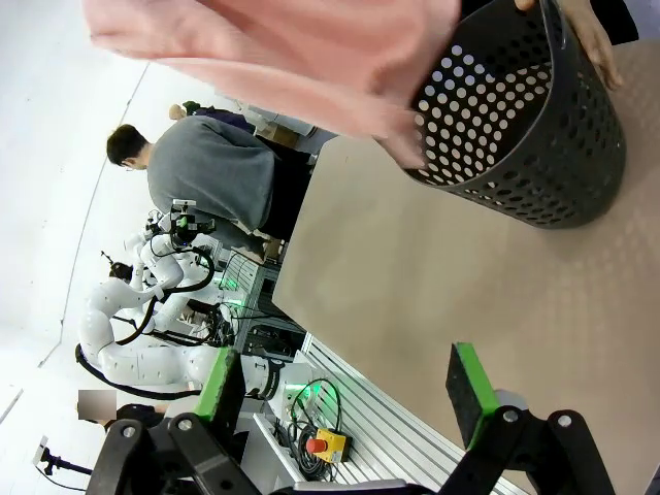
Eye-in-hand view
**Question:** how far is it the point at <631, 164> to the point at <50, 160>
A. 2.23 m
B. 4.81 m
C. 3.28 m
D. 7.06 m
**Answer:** B

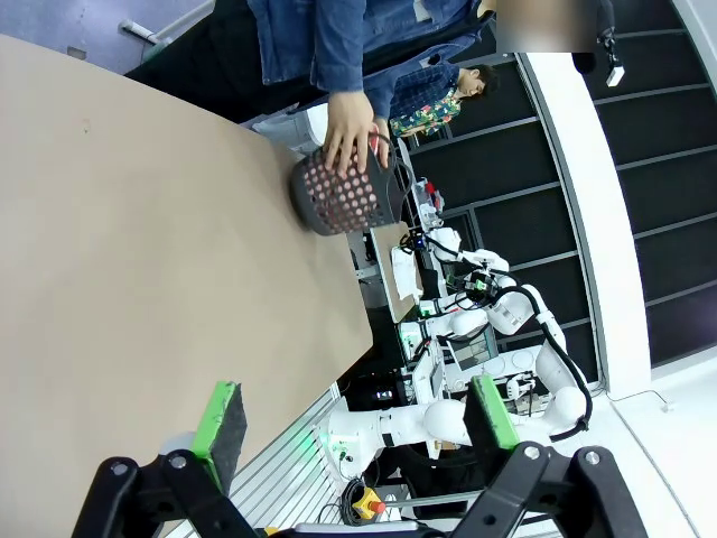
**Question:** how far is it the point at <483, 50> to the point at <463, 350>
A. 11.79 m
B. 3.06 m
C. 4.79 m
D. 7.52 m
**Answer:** B

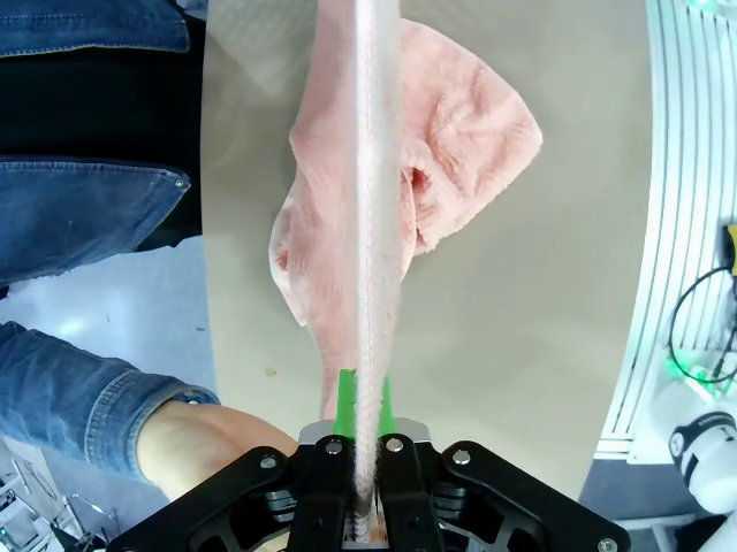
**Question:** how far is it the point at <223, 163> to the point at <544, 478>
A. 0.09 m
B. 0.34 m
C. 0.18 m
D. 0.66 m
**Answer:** D

